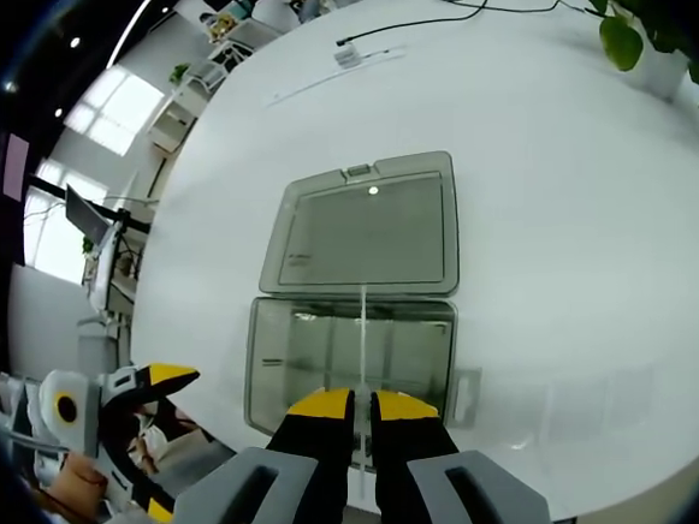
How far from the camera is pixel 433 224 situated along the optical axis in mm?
176

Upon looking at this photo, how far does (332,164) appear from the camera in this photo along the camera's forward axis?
0.915 ft

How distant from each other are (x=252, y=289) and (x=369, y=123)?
24.1 centimetres

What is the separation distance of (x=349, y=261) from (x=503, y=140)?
0.615ft

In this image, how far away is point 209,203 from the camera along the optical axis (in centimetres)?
40.6

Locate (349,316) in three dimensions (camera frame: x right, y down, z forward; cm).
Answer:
(0.0, 4.6, 21.1)

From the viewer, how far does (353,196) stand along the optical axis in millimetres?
220

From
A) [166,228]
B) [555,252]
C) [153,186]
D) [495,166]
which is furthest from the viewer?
[153,186]

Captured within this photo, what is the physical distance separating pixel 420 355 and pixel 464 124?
0.740ft

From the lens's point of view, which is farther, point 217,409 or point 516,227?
point 217,409

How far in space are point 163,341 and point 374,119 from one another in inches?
20.54

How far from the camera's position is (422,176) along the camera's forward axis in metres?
0.19

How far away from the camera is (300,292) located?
19.4 cm

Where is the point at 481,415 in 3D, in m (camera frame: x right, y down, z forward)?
(0.095, 0.110, 0.141)

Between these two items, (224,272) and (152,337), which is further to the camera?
(152,337)

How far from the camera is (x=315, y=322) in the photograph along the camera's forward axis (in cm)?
22.5

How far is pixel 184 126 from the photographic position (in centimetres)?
346.0
